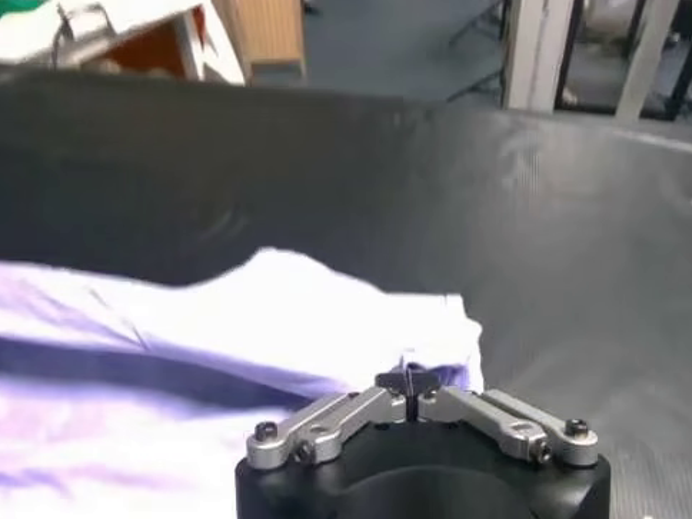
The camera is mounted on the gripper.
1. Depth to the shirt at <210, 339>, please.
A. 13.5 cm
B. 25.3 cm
B. 25.3 cm
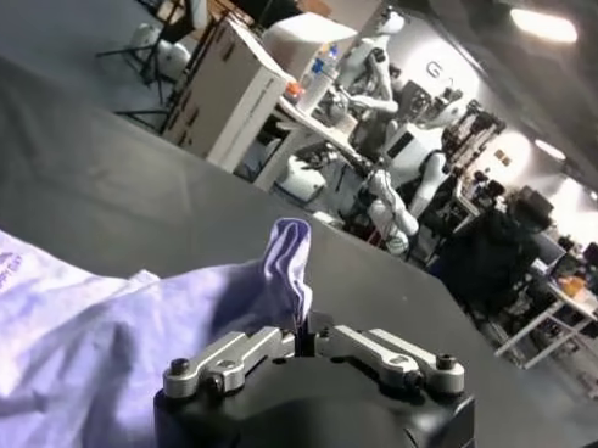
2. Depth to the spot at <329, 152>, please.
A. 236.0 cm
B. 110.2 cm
A. 236.0 cm
